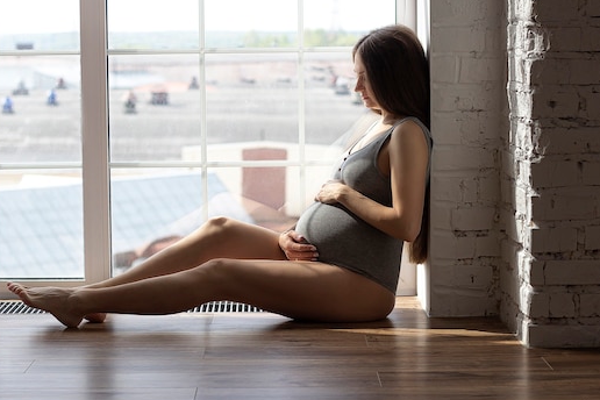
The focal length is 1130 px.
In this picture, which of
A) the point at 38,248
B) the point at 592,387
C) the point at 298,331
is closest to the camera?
the point at 592,387

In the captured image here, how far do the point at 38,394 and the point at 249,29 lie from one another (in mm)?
1793

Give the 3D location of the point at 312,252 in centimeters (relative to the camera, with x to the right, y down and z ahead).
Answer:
(4, 18, 376)

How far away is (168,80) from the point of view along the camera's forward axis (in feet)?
13.9

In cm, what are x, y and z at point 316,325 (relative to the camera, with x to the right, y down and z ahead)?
(6, 42, 376)

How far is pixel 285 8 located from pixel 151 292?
48.8 inches

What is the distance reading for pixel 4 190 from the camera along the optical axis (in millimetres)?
4290

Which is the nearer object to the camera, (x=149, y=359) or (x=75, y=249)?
(x=149, y=359)

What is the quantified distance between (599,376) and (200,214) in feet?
5.75

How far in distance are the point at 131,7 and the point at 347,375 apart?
179 cm

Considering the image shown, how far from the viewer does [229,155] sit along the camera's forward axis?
427 centimetres

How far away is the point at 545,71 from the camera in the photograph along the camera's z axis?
339 centimetres

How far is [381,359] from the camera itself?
10.8 ft

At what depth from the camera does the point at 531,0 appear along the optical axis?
339 centimetres

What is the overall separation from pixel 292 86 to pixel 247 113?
0.20 meters

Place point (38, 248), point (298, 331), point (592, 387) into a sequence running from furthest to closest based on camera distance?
point (38, 248)
point (298, 331)
point (592, 387)

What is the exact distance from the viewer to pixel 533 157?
3413mm

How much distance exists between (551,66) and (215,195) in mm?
1454

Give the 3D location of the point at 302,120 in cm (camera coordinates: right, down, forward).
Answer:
(1, -30, 426)

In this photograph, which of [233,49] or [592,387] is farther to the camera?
[233,49]

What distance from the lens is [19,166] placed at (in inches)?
169

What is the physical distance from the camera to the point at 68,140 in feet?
14.0

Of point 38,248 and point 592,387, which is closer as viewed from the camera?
point 592,387
